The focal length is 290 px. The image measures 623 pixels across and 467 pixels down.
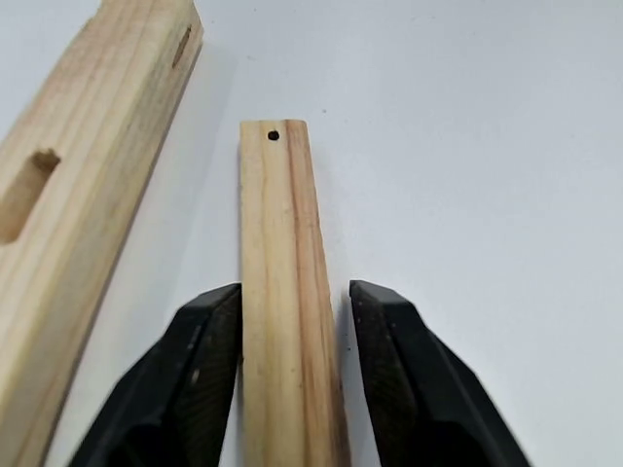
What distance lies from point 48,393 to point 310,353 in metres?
0.07

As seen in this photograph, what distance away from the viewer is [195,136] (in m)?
0.13

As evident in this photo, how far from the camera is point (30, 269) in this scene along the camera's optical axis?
75 millimetres

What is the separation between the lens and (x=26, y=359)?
0.07 metres

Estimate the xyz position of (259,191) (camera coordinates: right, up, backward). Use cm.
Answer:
(-1.6, 2.4, -10.3)

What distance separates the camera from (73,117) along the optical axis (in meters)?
0.10

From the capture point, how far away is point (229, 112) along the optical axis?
0.431 feet

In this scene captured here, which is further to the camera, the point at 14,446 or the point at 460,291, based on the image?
the point at 460,291

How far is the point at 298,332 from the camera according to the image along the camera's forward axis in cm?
8.3

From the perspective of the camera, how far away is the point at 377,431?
0.245ft

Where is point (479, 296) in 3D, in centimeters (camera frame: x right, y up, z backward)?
(6.1, -1.3, -10.5)

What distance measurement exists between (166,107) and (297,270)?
0.09 m

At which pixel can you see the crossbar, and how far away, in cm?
[277,224], 9.7 cm

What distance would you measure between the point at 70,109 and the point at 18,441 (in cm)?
9.8

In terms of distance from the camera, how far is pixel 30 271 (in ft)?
0.24

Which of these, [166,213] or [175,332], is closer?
[175,332]

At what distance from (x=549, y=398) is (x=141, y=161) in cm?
15.8
